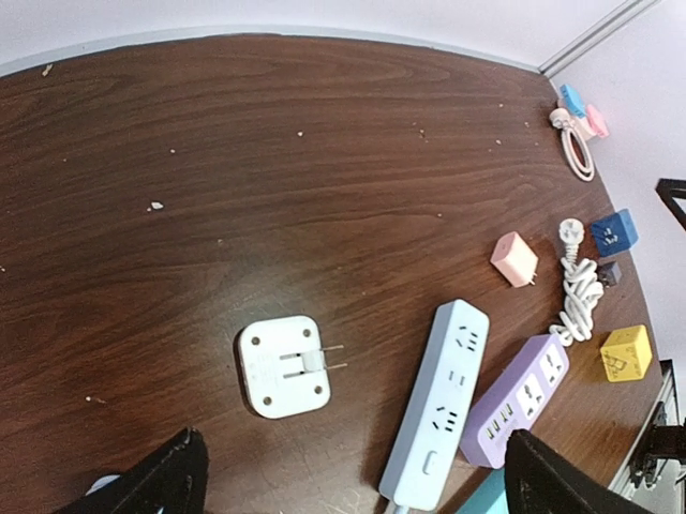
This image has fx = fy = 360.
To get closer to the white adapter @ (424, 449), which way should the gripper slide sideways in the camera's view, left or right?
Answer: right
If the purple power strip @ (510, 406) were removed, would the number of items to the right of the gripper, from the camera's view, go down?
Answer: yes
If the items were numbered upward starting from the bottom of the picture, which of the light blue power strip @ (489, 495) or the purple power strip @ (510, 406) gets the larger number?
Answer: the purple power strip
